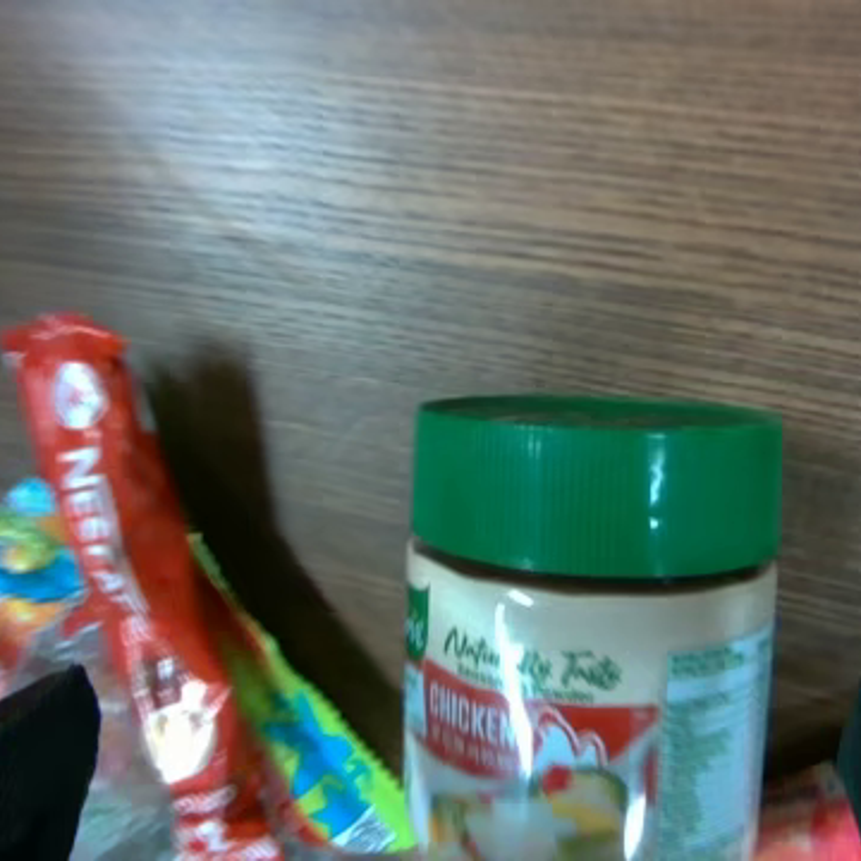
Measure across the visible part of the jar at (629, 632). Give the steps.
True span ≈ 6.2 cm
Endpoints: (407, 624), (773, 638)
Span in the image = sqrt((773 - 407)^2 + (638 - 624)^2) = 366 px
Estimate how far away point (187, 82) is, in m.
0.20
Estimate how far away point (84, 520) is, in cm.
17.5
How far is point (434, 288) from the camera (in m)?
0.19
